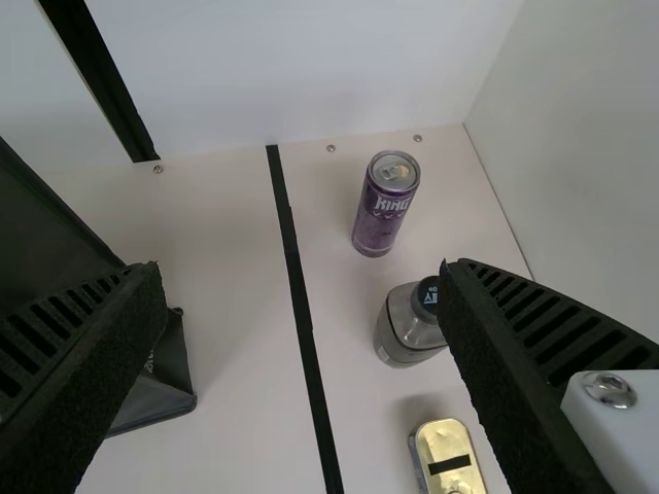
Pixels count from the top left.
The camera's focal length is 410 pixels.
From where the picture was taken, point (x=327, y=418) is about 446 millimetres away.
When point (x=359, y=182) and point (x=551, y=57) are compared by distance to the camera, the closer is point (x=551, y=57).
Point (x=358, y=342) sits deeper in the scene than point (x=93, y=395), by 409 millimetres.
